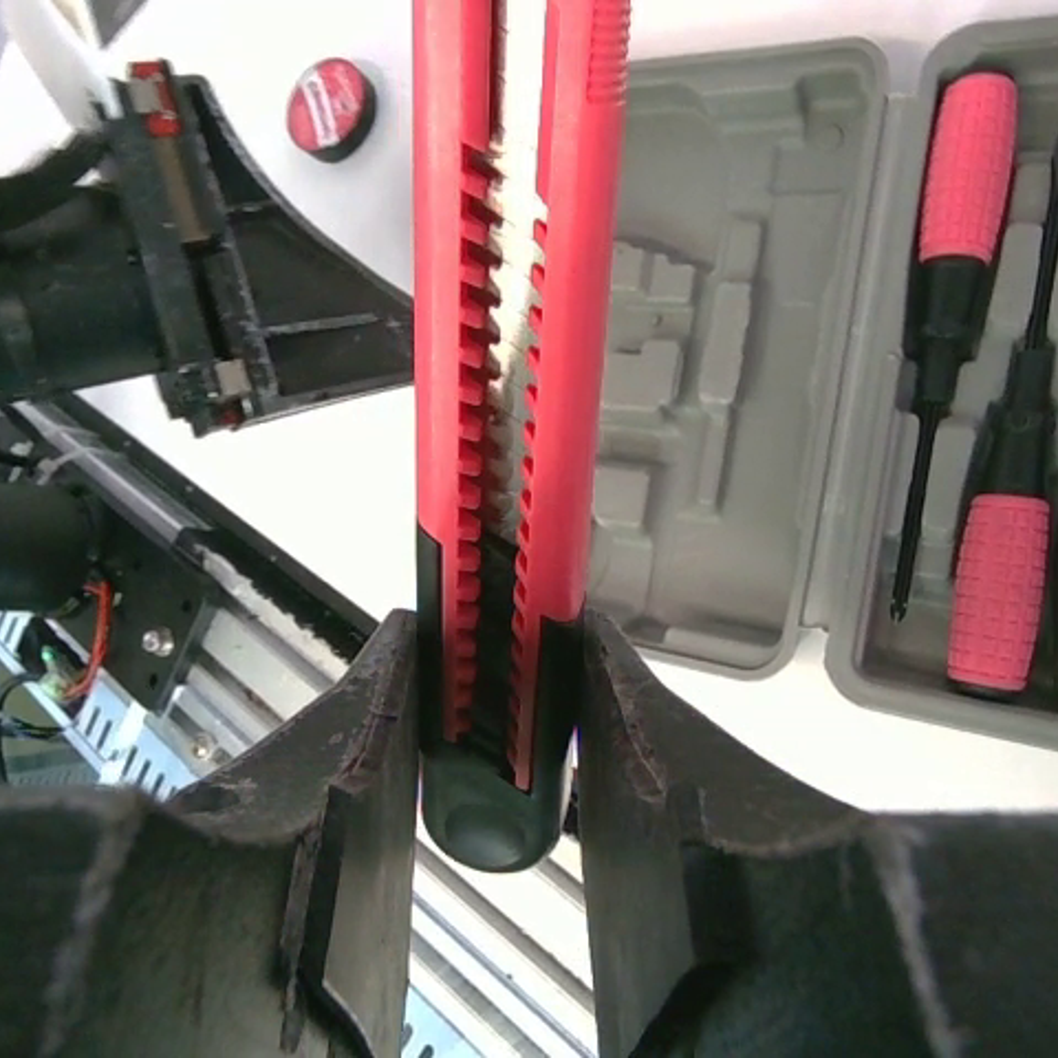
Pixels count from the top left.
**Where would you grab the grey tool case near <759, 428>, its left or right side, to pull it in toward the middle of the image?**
Left

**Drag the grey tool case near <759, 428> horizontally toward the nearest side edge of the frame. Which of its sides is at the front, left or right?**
Right

